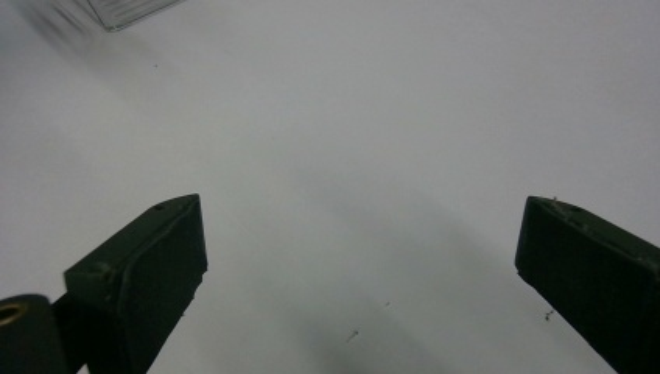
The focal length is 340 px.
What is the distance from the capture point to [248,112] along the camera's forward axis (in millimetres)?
203

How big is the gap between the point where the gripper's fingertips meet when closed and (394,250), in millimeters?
51

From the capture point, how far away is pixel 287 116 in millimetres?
201

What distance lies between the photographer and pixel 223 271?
0.15 metres

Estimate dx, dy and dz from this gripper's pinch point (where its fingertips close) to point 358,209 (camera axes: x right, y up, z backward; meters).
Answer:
(0.005, -0.005, -0.052)

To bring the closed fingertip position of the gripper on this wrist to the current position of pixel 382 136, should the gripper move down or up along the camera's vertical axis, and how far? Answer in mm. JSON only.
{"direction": "up", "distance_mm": 35}

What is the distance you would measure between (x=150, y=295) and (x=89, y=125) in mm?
183

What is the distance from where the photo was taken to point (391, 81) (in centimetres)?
21.5

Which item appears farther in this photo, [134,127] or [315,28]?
[315,28]

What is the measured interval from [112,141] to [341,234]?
0.14 meters

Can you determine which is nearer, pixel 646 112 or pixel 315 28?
pixel 646 112

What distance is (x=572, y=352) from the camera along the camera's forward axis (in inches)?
5.04

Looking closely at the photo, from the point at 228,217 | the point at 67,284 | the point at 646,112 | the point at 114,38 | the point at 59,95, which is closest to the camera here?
the point at 67,284

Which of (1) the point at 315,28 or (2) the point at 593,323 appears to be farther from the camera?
(1) the point at 315,28

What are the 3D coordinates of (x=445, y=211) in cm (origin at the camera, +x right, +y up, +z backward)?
(5.6, -1.2, -16.3)

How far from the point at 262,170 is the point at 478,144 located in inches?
4.66

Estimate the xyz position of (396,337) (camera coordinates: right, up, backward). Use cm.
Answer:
(2.6, -5.9, -13.3)

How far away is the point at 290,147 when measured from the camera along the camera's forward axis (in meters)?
0.19

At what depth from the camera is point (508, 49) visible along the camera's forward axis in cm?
23.0

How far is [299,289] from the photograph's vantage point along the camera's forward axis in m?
0.14

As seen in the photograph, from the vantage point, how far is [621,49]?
0.23m

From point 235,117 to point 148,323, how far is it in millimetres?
154

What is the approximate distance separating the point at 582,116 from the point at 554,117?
0.053ft

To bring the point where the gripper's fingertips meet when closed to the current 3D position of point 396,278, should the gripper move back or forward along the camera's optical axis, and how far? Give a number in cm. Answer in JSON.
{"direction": "forward", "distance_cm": 3.3}

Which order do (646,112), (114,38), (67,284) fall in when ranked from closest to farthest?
(67,284)
(646,112)
(114,38)

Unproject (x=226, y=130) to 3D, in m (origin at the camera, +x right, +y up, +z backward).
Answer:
(-0.060, 0.033, -0.196)

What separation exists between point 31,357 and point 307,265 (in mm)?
109
